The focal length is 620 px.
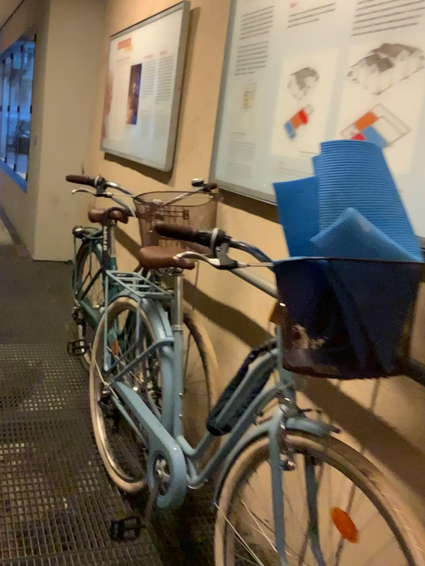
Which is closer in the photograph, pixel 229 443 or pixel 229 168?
pixel 229 443

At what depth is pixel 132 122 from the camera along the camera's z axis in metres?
4.15

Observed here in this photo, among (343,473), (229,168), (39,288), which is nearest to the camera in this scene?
(343,473)

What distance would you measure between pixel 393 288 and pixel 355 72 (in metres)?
0.78

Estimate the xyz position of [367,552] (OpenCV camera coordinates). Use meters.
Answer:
(0.40, 0.70, 1.68)

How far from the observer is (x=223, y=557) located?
5.39ft

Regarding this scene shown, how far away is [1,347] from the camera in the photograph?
3603 mm

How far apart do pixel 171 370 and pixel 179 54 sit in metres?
1.97

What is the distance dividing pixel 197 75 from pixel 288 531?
2239mm

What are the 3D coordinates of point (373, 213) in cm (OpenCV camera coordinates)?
(35, -15, 136)

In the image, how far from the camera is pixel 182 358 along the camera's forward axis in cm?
237

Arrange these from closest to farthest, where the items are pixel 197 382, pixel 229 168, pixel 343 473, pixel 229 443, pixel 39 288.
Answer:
pixel 343 473
pixel 229 443
pixel 197 382
pixel 229 168
pixel 39 288

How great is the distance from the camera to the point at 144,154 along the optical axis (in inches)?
151

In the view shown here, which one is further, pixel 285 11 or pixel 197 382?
pixel 197 382

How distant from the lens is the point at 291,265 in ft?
4.24

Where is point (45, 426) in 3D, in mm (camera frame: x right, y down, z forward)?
(-751, 643, 2807)

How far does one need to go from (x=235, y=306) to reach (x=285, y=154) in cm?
64

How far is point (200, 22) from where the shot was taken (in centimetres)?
310

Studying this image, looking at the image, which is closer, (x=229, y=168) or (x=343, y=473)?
(x=343, y=473)

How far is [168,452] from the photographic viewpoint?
6.30ft

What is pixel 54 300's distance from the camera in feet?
15.0

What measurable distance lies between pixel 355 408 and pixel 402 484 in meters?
0.26

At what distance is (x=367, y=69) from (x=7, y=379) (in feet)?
7.67
